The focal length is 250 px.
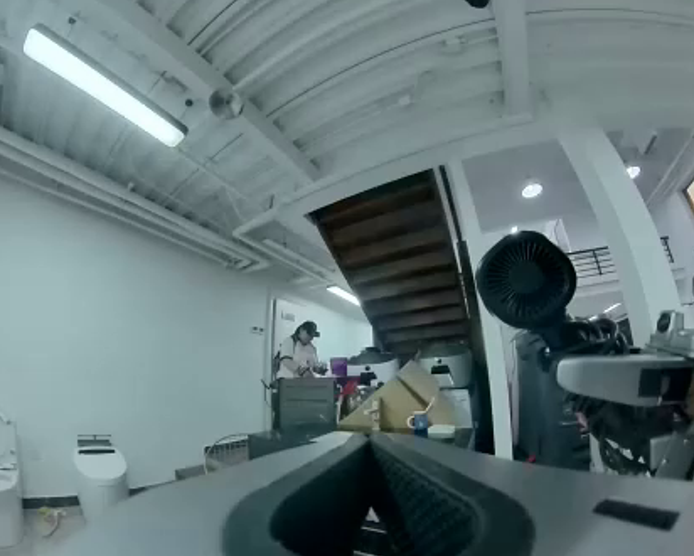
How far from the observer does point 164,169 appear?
2.033m

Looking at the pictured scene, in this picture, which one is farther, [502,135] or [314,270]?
[314,270]

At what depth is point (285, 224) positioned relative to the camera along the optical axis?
8.512 ft

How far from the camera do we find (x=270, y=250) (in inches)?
117.42

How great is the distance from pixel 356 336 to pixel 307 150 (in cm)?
431.2

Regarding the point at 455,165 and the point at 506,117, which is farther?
the point at 455,165

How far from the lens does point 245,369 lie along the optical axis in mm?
2979

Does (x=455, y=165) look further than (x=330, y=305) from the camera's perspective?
No

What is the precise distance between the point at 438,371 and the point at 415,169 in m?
1.733

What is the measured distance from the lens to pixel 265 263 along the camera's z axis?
3157mm

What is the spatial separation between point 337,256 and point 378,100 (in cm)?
162.6

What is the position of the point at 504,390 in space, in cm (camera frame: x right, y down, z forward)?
(86.0, 60.4, 115.9)

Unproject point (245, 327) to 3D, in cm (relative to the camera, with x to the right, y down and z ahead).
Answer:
(-133.3, 63.1, 316.8)

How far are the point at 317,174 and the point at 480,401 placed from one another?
2.643 meters

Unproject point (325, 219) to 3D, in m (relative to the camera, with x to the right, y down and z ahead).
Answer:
(-0.217, -0.597, 2.590)

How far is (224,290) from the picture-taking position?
9.939ft

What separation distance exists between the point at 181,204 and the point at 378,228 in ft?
6.963

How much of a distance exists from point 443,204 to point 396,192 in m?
0.493

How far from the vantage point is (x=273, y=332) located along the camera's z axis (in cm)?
348.3

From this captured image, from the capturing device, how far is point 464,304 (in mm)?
2745

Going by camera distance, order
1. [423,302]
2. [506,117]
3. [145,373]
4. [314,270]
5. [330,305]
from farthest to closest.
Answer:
[330,305]
[314,270]
[423,302]
[145,373]
[506,117]

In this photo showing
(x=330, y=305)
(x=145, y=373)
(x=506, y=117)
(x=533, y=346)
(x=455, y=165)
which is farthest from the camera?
(x=330, y=305)

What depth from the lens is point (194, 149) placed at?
1892mm
